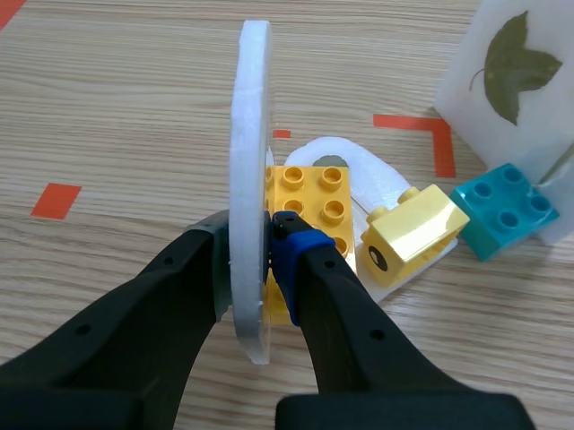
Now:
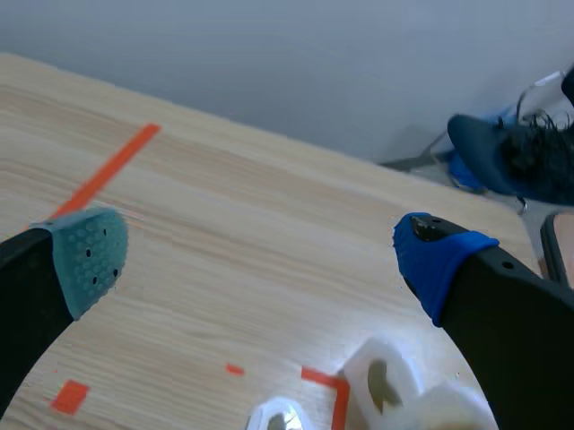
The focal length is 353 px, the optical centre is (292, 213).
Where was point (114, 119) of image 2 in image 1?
out of view
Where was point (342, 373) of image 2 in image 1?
[434, 111]
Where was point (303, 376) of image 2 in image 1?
[377, 125]
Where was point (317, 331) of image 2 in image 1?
[382, 73]
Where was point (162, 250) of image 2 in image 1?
[140, 28]
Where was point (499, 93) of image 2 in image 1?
out of view
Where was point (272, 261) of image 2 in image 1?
[295, 11]
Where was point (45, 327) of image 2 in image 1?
on the gripper
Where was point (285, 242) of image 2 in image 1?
out of view
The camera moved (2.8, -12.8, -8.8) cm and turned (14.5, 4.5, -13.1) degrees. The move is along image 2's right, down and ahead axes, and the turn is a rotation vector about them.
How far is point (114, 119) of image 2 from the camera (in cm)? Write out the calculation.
Same point in image 1: out of view, so can't triangulate
Depth by eye ≈ 47.7 cm
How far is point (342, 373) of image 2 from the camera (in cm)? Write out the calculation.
Same point in image 1: (434, 111)
Lens distortion: small
Without the rotation = (434, 111) rotated by (-14.5, -4.5, 13.1) degrees = (408, 233)
Shift in y = 233 - 373 = -140 px
Pixels from centre = 233 - 213 = 20 px
Depth = (focal length · move down - pixels from centre · move ahead) / shift = (353 · (-12.8) - 20 · (-8.8)) / (-140) = (-4518.4 - (-176)) / (-140) = -4342.4 / (-140) = 31.0 cm
